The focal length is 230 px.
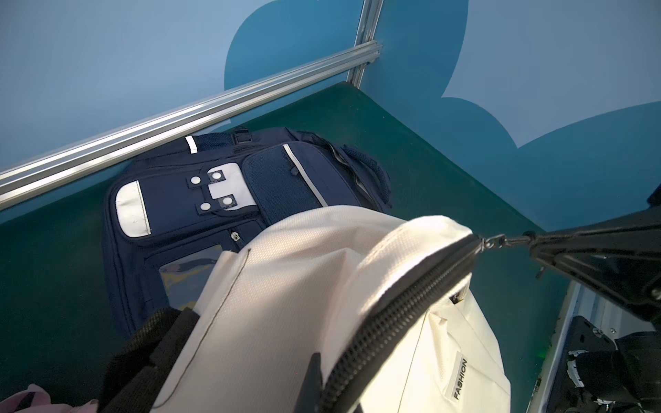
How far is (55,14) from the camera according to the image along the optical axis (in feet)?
0.87

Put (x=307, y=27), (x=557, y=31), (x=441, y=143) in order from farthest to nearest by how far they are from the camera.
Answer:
(x=441, y=143), (x=307, y=27), (x=557, y=31)

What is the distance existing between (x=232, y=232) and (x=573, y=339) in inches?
22.94

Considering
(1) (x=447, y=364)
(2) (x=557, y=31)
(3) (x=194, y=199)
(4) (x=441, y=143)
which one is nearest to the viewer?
(1) (x=447, y=364)

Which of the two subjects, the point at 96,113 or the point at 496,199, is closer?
the point at 96,113

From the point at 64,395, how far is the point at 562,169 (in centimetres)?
86.0

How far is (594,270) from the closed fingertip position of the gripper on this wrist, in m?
0.19

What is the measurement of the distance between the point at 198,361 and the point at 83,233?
36.4 cm

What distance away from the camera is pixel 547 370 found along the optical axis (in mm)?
370

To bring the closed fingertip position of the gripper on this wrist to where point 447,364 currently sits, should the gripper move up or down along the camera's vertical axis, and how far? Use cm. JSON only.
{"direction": "down", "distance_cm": 8.0}

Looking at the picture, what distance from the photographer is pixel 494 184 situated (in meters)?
0.58

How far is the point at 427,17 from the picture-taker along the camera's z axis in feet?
1.67

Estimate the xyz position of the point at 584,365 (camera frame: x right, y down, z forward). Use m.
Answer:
(0.392, 0.214, 0.349)

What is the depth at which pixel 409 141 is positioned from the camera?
59.8 cm

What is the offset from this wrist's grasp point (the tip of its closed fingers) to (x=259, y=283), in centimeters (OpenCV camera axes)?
(-4.3, -1.0, 5.0)

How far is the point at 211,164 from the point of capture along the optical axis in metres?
0.38

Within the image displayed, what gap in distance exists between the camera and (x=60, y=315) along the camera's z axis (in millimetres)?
289

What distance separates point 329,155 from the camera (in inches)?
17.30

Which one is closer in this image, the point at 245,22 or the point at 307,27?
the point at 245,22

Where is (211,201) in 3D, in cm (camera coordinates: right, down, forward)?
(-17.3, -1.8, 34.4)

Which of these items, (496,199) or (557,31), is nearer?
(557,31)

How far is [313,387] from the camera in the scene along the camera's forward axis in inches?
2.82

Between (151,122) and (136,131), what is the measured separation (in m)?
0.03

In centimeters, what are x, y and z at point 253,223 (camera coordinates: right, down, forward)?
(-10.9, 1.2, 33.9)

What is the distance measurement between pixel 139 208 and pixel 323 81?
50.5 cm

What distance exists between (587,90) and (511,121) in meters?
0.11

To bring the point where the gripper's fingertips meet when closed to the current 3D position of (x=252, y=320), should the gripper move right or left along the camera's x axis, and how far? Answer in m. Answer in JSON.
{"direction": "left", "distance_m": 0.045}
